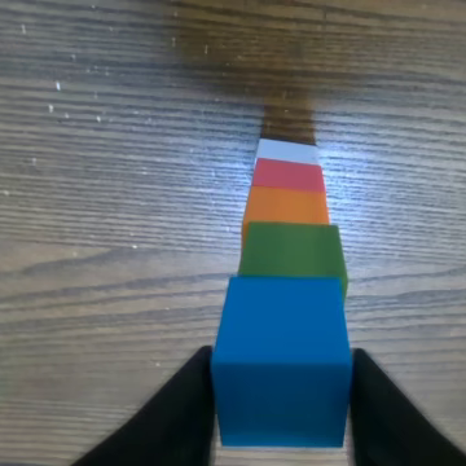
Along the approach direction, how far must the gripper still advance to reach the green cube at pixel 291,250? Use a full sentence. The forward distance from the fingertips along the tool axis to the green cube at pixel 291,250 is 0.02 m.
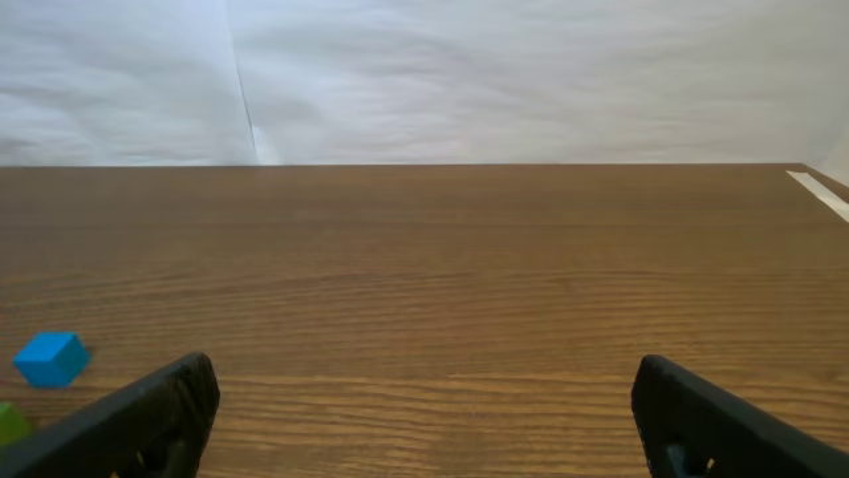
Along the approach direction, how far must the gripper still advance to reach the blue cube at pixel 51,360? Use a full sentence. The forward distance from the fingertips along the tool axis to the blue cube at pixel 51,360 is 0.14 m.
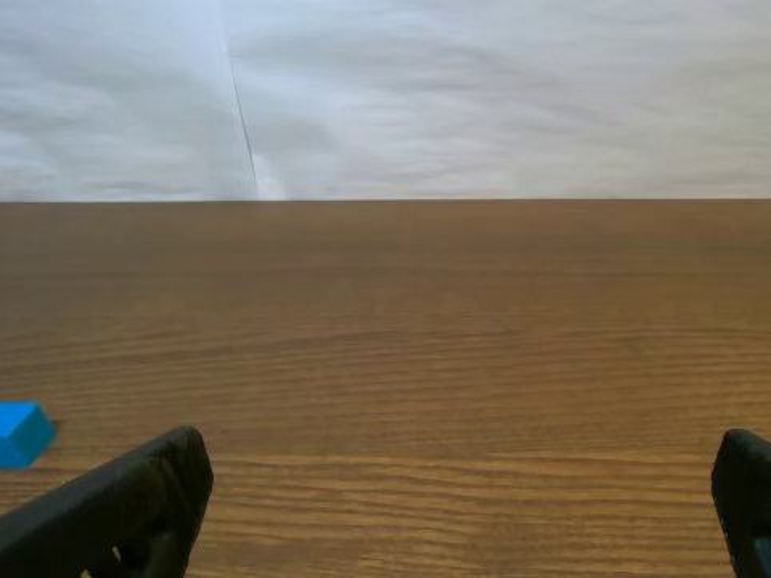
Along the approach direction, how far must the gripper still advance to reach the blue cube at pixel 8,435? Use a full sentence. The forward distance from the fingertips along the tool axis to the blue cube at pixel 8,435 is 0.14 m.
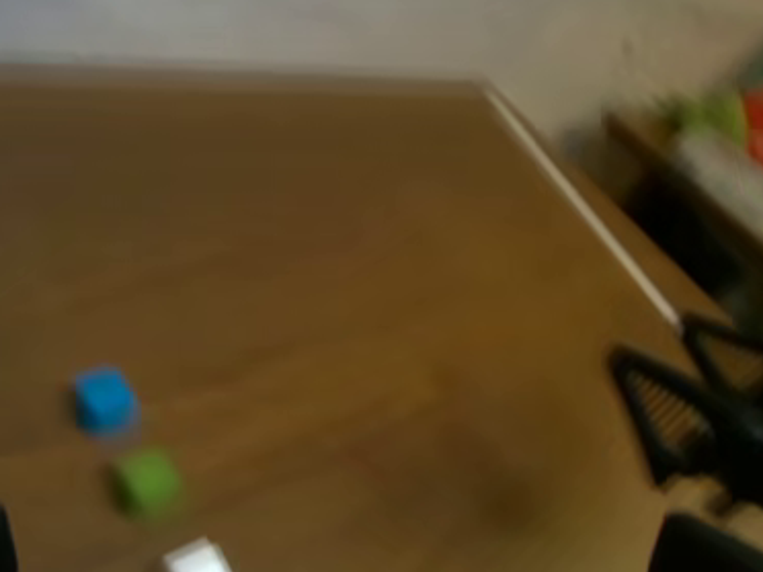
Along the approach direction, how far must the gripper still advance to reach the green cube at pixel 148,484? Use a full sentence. The forward distance from the fingertips along the tool axis to the green cube at pixel 148,484 is 0.23 m.
